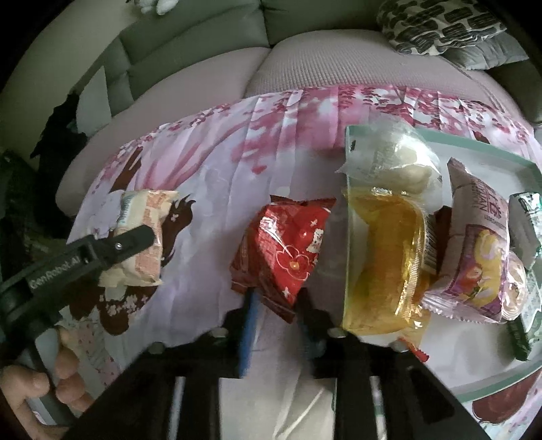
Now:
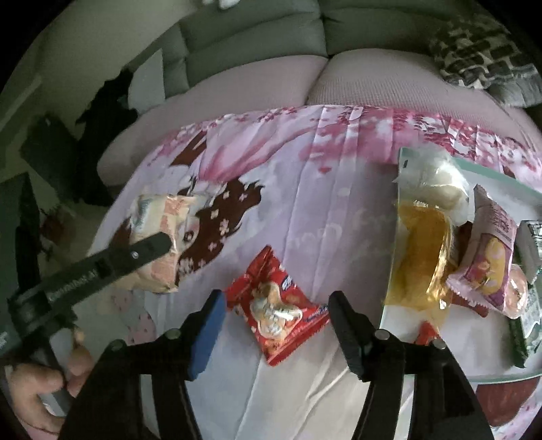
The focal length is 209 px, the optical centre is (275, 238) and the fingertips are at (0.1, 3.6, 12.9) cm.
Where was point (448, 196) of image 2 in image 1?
[414, 177]
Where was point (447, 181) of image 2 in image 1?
[412, 160]
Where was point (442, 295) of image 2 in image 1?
[416, 317]
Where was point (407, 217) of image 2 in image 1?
[364, 211]
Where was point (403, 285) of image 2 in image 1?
[365, 304]
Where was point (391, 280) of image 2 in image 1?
[347, 297]
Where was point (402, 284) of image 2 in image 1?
[364, 303]
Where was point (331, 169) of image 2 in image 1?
[266, 167]
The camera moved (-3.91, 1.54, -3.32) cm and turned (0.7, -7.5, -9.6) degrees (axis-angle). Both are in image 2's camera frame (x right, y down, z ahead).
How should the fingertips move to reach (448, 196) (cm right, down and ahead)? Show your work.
Same point in image 1: (414, 177)
Lens distortion: too large to triangulate
Depth by eye ≈ 14.2 cm
Right of the camera ≈ 16.2 cm
Down from the camera ≈ -4.0 cm
Offset = (right, down, depth) − fingertips = (16.2, -4.0, 14.2) − (0.1, 3.6, 12.9) = (16.1, -7.6, 1.3) cm
Between the fingers? no
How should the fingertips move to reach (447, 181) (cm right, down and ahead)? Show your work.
Same point in image 1: (412, 160)
Lens distortion: too large to triangulate
Depth by eye ≈ 13.7 cm
Right of the camera ≈ 15.9 cm
Down from the camera ≈ -5.2 cm
Offset = (right, down, depth) − fingertips = (15.9, -5.2, 13.7) − (0.1, 3.6, 12.9) = (15.8, -8.8, 0.8) cm
Between the fingers? no
